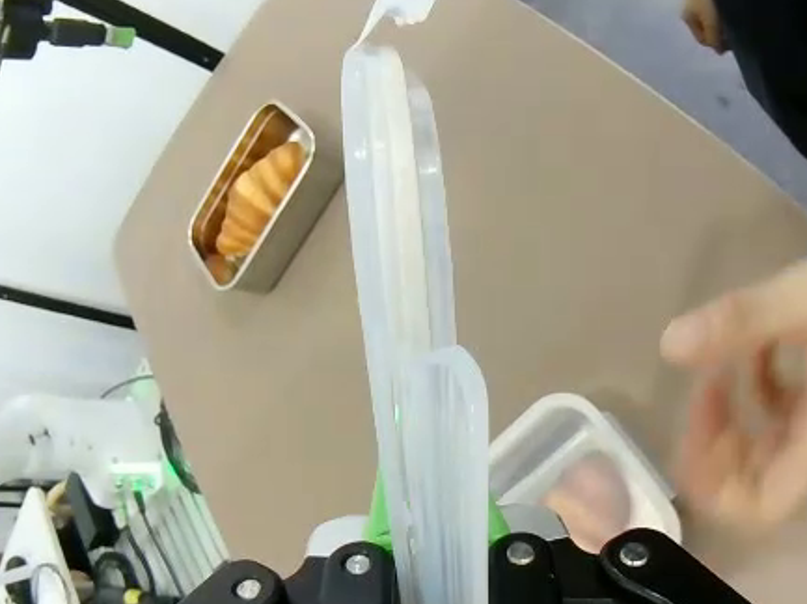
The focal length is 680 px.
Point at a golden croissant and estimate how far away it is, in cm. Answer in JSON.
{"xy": [258, 192], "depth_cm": 66.5}
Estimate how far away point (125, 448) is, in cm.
91.4
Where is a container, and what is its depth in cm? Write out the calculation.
Location: (274, 123)
Opposite edges: (210, 284), (308, 129)
Size in pixels = √((308 − 210)² + (284 − 129)²) = 183 px
Actual size ≈ 19.0 cm
Depth = focal length × actual size / size in pixels = 680 × 19.0 / 183 = 70.6 cm
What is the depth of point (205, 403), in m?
0.723
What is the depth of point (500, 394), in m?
0.511
